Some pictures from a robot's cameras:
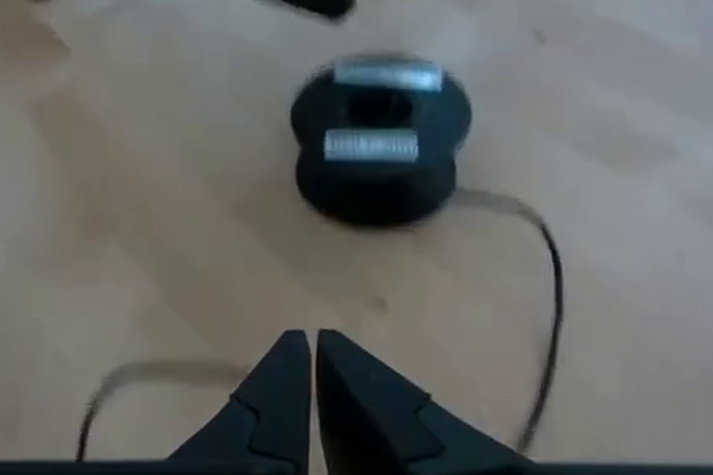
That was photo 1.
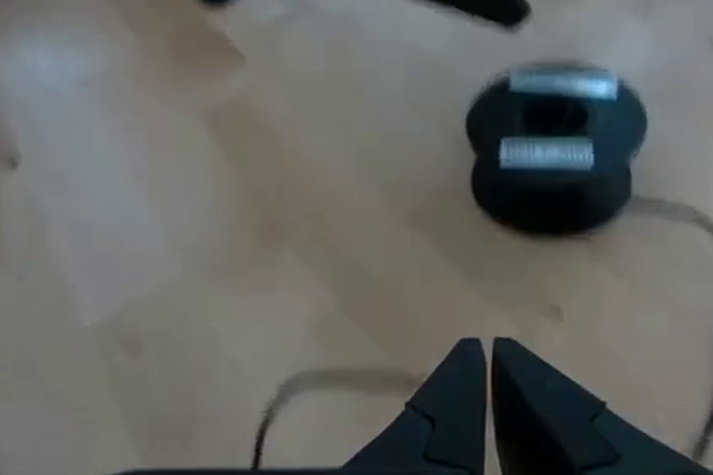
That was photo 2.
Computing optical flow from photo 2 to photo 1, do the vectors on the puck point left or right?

left

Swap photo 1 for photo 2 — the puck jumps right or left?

right

